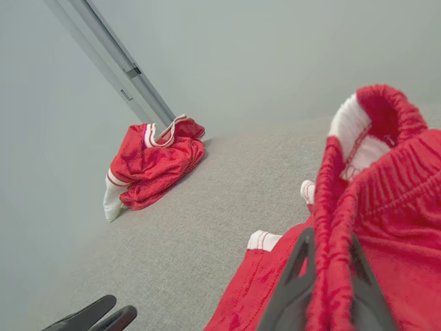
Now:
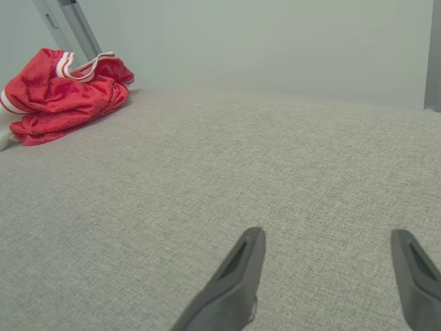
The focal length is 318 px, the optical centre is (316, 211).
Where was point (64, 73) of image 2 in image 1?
[151, 143]
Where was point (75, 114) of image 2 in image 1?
[168, 176]
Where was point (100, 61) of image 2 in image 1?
[176, 125]
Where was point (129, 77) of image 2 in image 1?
[201, 130]
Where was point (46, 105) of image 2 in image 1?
[143, 174]
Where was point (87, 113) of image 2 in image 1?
[177, 173]
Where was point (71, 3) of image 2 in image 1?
[138, 74]
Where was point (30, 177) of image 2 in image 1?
[146, 238]
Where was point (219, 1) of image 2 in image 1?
[260, 40]
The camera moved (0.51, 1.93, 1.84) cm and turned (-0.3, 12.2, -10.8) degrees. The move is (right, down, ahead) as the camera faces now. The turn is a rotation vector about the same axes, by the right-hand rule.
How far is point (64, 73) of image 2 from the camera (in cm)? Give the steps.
Match in image 1: (151, 143)
Lens distortion: too large to triangulate
Estimated depth ≈ 40.1 cm
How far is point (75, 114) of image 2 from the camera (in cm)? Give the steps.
Match in image 1: (168, 176)
Lens distortion: too large to triangulate
Estimated depth ≈ 38.9 cm
